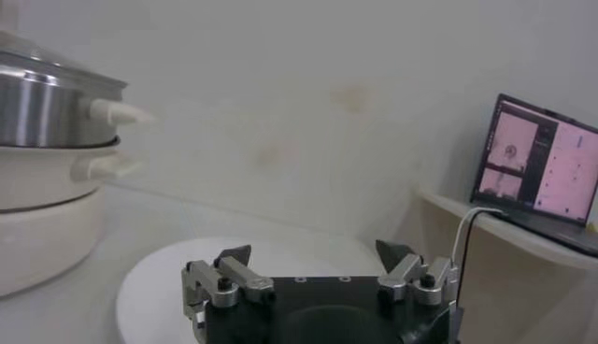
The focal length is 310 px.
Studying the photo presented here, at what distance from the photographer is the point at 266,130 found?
718mm

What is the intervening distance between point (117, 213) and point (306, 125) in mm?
430

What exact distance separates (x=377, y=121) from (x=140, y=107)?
547mm

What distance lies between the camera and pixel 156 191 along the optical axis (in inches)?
26.85

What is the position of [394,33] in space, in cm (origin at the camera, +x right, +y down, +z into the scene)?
(22.4, -34.7, 73.5)

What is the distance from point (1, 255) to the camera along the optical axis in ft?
0.887

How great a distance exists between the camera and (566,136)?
0.780 metres

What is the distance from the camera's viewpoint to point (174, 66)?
0.665 metres

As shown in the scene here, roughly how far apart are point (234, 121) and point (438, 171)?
1.787ft

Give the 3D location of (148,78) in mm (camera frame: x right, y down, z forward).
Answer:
(-331, -213, 661)

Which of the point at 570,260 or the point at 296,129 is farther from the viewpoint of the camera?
the point at 296,129

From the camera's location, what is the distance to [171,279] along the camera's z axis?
0.367 meters

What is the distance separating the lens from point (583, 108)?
2.858ft

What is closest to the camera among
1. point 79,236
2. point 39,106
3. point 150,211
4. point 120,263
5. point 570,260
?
point 39,106

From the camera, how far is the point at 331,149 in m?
0.756

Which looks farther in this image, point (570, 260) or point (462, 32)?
point (462, 32)

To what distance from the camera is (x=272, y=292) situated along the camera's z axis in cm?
15.0

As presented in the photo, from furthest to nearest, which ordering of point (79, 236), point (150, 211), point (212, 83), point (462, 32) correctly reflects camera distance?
point (462, 32)
point (212, 83)
point (150, 211)
point (79, 236)

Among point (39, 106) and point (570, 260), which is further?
point (570, 260)

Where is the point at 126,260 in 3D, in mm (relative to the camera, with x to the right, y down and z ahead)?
(-232, 110, 406)

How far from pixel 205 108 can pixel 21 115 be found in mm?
448

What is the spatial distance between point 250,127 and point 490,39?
0.652 m

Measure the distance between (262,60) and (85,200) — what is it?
48.1 cm
